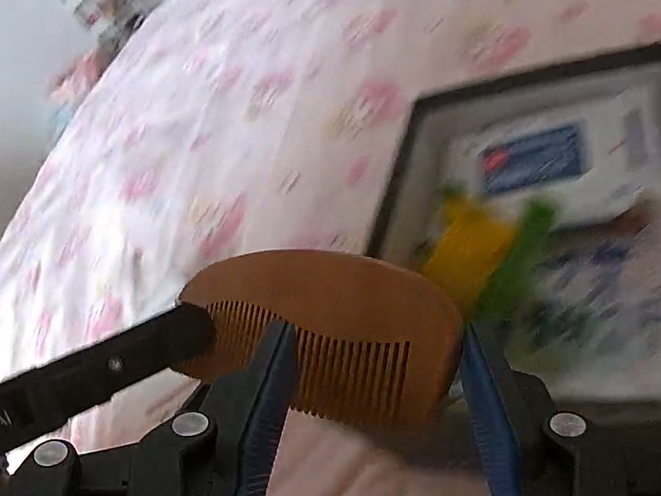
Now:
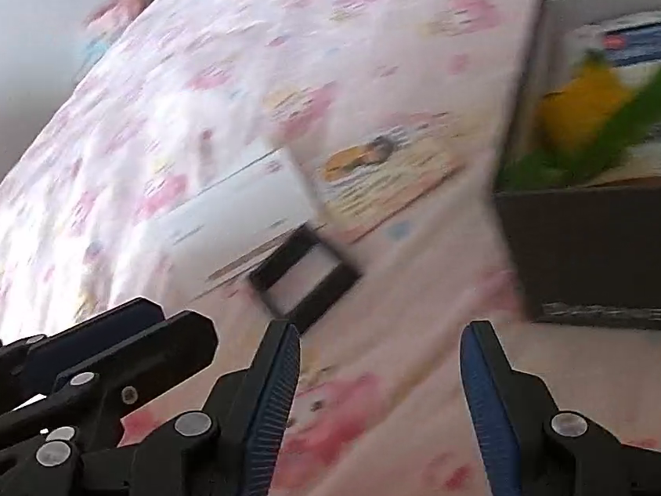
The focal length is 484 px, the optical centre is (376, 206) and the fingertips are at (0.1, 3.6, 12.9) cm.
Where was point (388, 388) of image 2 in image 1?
out of view
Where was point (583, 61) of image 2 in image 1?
[450, 198]
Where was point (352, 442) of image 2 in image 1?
out of view
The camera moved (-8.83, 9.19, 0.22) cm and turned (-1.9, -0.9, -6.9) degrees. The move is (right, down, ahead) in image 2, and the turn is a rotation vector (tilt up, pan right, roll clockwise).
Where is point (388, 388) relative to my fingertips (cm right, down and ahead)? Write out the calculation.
Match in image 1: out of view, so can't triangulate
Depth by eye ≈ 27.8 cm
Right of the camera ≈ 0.7 cm
Down from the camera ≈ 11.0 cm
From the fingertips = (right, down, depth) − fingertips = (0.7, 11.0, 27.8) − (0.1, 3.6, 12.9) = (0.6, 7.4, 14.9) cm
Between the fingers? no
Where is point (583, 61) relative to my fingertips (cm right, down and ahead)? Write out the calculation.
Match in image 1: (450, 198)
Lens distortion: too large to triangulate
Depth by eye ≈ 30.2 cm
Right of the camera ≈ 14.4 cm
Down from the camera ≈ -10.0 cm
From the fingertips = (right, down, depth) − fingertips = (14.4, -10.0, 30.2) − (0.1, 3.6, 12.9) = (14.3, -13.6, 17.3) cm
Between the fingers? no
